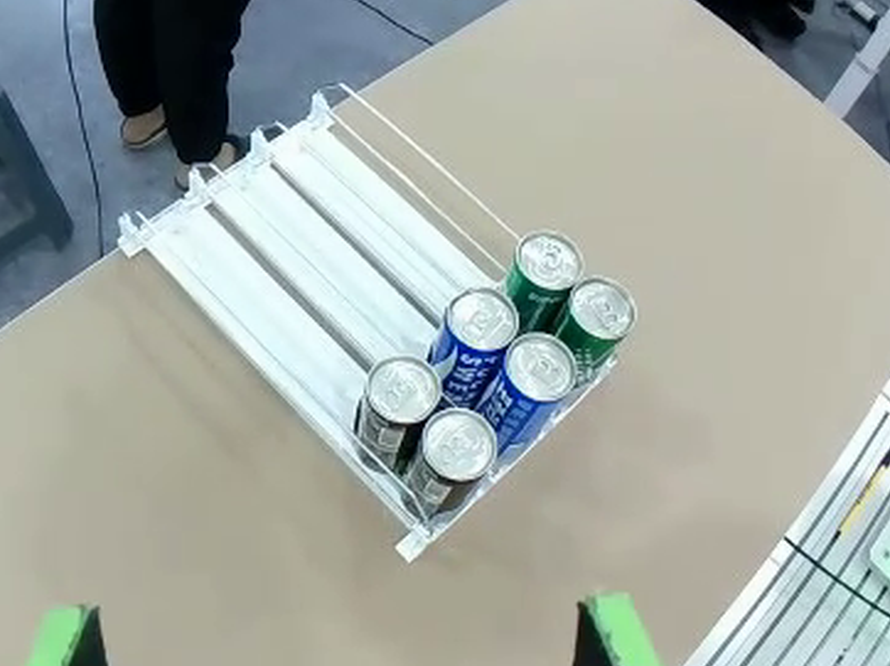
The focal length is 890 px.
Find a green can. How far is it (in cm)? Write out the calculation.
Position in the image: (598, 320)
Opposite edges: (567, 309), (616, 346)
Size in the image = √((616 − 567)² + (346 − 309)²) = 61 px
Real size ≈ 4.5 cm
Distance from the camera = focal length × real size ÷ size in the image = 890 × 4.5 ÷ 61 = 65.7 cm
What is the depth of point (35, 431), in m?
0.694
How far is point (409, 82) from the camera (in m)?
0.891
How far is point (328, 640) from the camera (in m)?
0.641
